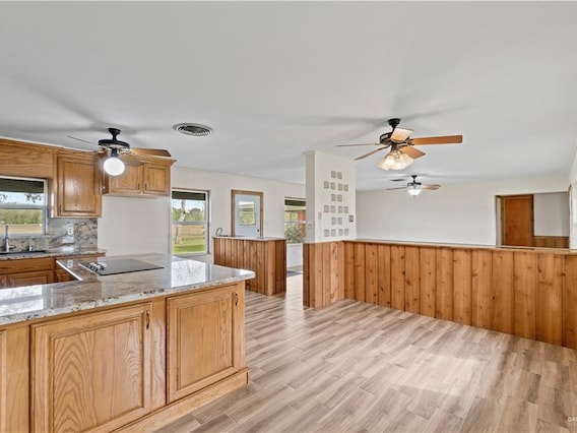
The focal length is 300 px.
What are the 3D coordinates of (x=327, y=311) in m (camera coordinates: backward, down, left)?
(-4.23, 1.32, -0.55)

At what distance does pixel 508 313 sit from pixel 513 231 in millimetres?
5462

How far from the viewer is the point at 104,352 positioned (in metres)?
1.75

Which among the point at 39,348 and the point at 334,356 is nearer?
the point at 39,348

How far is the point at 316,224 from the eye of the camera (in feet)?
14.7

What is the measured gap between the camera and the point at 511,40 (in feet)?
5.51

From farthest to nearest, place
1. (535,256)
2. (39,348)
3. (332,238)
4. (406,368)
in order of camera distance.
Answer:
(332,238) > (535,256) > (406,368) > (39,348)

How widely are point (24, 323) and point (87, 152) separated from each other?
3.49m

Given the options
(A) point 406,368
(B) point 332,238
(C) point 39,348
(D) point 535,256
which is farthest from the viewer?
(B) point 332,238

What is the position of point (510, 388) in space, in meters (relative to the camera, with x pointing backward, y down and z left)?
(-2.23, 1.30, -1.68)

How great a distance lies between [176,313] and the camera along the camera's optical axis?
2.03 meters

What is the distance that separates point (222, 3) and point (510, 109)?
8.79ft

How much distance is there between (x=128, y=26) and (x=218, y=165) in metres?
3.94

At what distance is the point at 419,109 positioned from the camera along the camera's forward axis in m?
2.71

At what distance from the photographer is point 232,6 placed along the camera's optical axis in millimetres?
1483

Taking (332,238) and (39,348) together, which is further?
(332,238)

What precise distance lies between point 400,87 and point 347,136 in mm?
1356

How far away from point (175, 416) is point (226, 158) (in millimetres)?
3710

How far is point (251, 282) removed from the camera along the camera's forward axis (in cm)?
563

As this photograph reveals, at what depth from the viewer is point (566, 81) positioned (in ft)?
7.15

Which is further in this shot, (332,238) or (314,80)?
(332,238)

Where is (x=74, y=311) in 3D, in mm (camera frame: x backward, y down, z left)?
(-1617, 489, 1097)

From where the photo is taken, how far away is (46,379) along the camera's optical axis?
1571 millimetres
